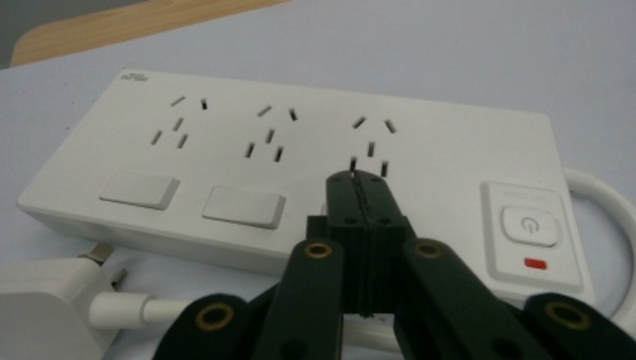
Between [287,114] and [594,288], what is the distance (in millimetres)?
145

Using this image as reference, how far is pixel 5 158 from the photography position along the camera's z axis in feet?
0.580

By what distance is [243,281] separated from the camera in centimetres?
13.4

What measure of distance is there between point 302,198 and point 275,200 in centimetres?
1.0

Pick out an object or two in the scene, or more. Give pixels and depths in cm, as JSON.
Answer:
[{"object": "white power strip", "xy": [300, 150], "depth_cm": 13.8}, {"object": "round power button", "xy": [530, 224], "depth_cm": 11.3}]

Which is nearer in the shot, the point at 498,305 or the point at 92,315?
the point at 498,305

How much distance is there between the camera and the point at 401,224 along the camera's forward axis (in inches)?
3.06

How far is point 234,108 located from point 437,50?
0.141 m

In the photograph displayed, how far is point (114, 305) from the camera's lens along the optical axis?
0.344ft

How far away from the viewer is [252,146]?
0.466 ft

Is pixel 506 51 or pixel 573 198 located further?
pixel 506 51

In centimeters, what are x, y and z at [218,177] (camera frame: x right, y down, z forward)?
(-4.0, -0.1, 13.2)

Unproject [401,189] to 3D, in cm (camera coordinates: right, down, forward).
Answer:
(3.2, 0.4, 12.6)

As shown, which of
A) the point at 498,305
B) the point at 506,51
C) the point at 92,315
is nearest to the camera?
the point at 498,305

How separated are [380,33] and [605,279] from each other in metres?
0.185

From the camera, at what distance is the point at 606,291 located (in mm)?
126

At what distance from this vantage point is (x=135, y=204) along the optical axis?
0.410ft

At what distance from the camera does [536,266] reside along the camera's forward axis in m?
0.106
